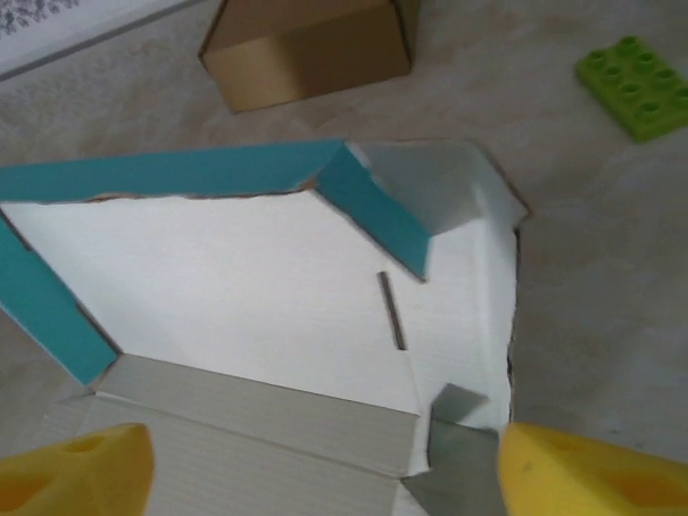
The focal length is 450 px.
- the paper box seen at <287, 298> forward separation from the gripper tips along the tool axis: 8.3 centimeters
- alignment offset from the gripper axis to the green toy brick: right by 15.7 centimeters and up by 6.5 centimeters
- lateral correction for the paper box seen at <287, 298>: left
- the green toy brick forward separation from the gripper tips along the tool axis: 17.8 centimeters
